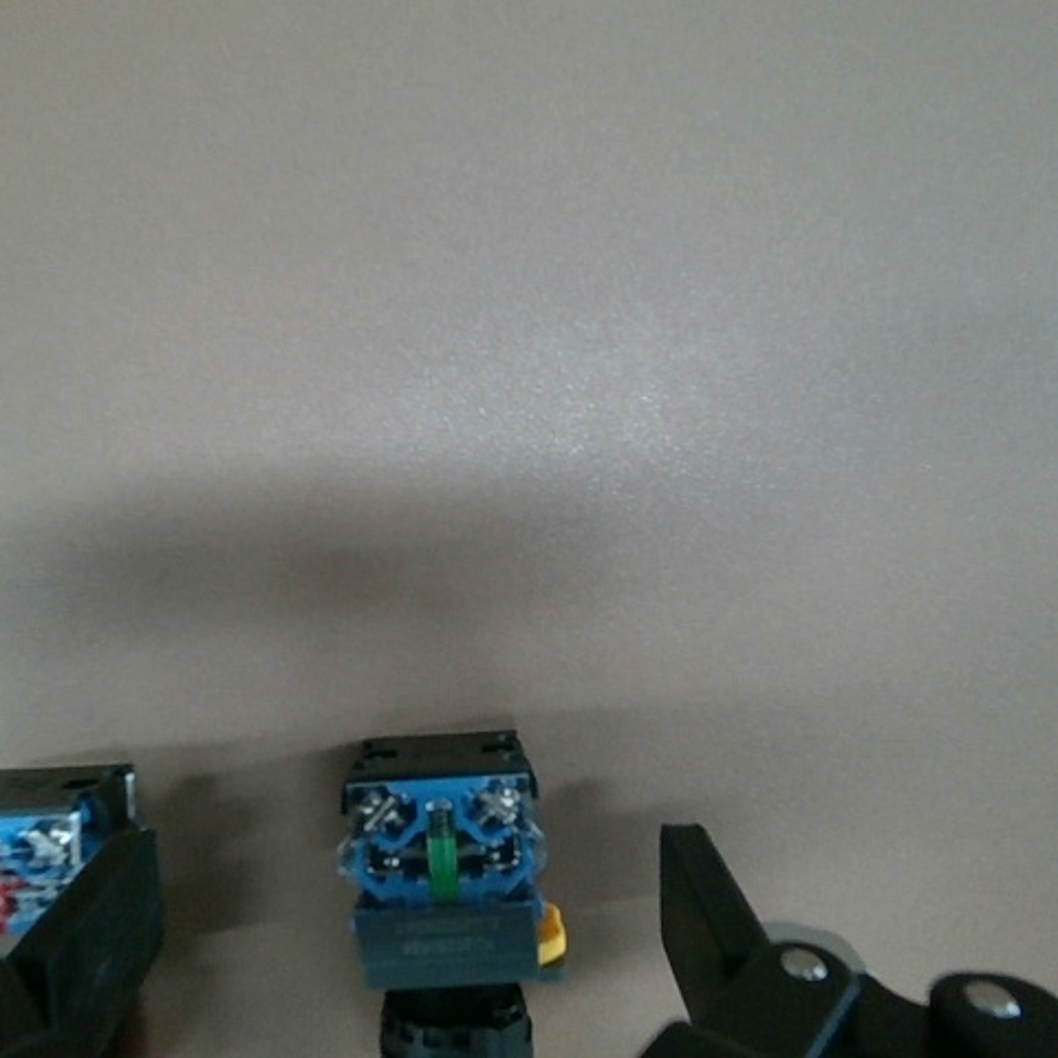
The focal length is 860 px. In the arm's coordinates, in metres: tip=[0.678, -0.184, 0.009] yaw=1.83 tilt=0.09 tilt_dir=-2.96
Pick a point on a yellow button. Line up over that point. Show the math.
Yellow button: pixel (552, 935)
Going straight down, the gripper lands at: (409, 842)
Offset right in the image ≈ 0.028 m
Offset up in the image ≈ -0.017 m
Image right, in the arm's axes = (cos(yaw), sin(yaw)) = (cos(1.83), sin(1.83)) = (-0.256, 0.967)
Image up, in the arm's axes = (-sin(yaw), cos(yaw)) = (-0.967, -0.256)
Move = offset right × image right + offset up × image up = 0.028 × (-0.256, 0.967) + (-0.017) × (-0.967, -0.256) = (0.009, 0.031) m
Target = tip + move = (0.678, -0.184) + (0.009, 0.031) = (0.687, -0.153) m
Length of the move = √(0.009² + 0.031²) = 0.032 m
Already lined up (within 0.02 m)? 0.032 ≥ 0.02, so no
